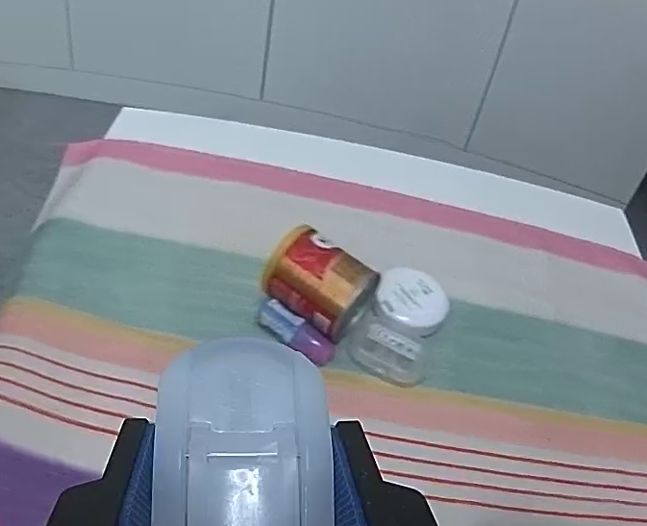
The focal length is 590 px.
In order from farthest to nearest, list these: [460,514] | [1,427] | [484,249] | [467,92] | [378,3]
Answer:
[467,92] → [378,3] → [484,249] → [460,514] → [1,427]

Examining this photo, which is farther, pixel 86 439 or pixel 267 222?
pixel 267 222

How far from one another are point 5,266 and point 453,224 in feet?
2.683

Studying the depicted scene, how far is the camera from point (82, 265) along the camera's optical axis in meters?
0.405

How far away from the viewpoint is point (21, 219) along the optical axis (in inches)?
40.99

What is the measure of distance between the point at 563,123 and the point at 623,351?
34.72 inches

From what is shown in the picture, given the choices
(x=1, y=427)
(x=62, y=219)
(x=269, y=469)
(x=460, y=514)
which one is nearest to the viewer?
(x=269, y=469)

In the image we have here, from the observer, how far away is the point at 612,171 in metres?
1.259

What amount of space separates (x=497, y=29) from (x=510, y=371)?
0.885m

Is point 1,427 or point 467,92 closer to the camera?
point 1,427

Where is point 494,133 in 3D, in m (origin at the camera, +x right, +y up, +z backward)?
(0.385, 0.286, -1.254)

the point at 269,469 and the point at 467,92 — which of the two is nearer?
the point at 269,469

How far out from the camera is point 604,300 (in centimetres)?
49.0

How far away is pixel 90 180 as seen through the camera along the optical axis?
0.470 meters

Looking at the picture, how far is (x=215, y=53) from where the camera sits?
1217 mm

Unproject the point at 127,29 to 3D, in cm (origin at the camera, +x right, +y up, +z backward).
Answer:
(-42.2, 52.8, -119.2)

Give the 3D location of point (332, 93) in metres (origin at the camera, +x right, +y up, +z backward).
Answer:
(0.025, 0.368, -1.253)

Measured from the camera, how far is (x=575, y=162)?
1264 mm

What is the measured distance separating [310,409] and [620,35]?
1.205m

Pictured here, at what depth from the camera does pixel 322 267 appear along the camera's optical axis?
1.240ft

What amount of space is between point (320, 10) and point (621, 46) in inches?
24.60

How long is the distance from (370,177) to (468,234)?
104 mm

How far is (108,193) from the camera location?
1.514ft
